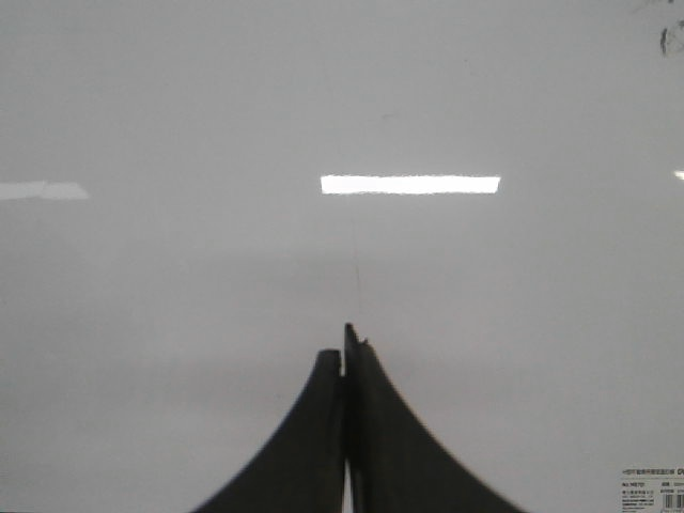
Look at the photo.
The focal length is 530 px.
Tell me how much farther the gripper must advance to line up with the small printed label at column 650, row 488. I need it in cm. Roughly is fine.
About 15 centimetres
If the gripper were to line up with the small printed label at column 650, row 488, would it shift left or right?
Right
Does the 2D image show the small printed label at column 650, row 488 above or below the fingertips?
Below
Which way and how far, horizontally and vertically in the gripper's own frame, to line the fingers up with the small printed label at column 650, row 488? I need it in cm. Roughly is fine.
Right: 18 centimetres, then down: 18 centimetres
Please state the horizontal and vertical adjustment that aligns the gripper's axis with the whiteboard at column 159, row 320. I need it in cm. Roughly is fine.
Left: 11 centimetres, then down: 9 centimetres
